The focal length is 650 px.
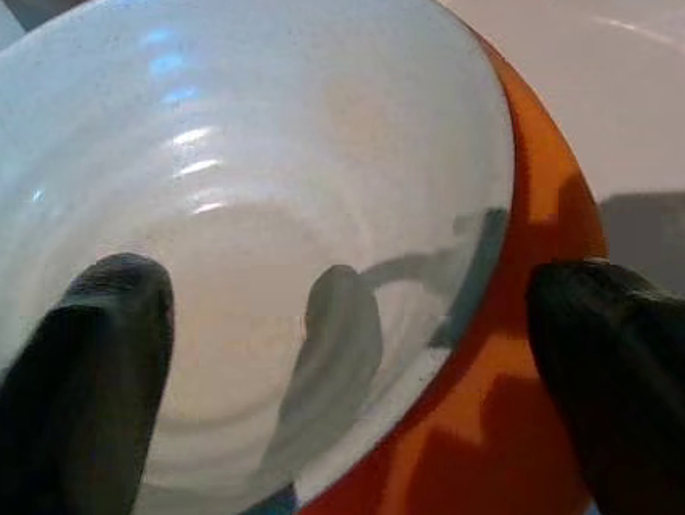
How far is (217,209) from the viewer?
0.18 m

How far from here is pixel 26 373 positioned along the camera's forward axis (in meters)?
0.07

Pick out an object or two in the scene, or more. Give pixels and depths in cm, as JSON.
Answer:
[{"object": "orange bowl", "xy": [494, 462], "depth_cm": 9.7}]

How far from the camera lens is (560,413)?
0.10 m

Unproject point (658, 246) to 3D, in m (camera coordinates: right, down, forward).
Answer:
(0.083, -0.003, 0.176)

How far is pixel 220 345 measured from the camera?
0.528 ft

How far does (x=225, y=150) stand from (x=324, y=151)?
3.1 centimetres

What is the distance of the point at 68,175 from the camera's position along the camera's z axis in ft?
0.57

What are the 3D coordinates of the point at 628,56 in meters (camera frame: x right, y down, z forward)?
(0.093, -0.065, 0.214)

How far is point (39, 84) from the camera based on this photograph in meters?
0.17

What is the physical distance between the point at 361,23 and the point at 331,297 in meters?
0.07

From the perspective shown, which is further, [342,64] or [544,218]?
[342,64]

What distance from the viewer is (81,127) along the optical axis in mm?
173

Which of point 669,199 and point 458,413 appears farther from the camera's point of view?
point 669,199

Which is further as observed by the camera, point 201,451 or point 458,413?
point 201,451

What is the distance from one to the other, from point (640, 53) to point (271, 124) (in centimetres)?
12.7

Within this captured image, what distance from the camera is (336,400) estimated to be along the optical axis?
0.14 metres
